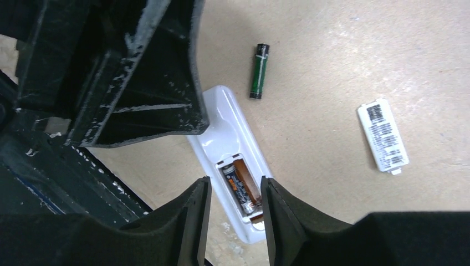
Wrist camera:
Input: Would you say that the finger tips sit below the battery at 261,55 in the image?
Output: Yes.
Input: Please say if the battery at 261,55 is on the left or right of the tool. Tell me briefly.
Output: It's right for the battery at 261,55.
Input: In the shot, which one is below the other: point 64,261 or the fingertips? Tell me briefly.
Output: In the shot, point 64,261 is below the fingertips.
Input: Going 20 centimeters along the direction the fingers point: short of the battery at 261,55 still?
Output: No
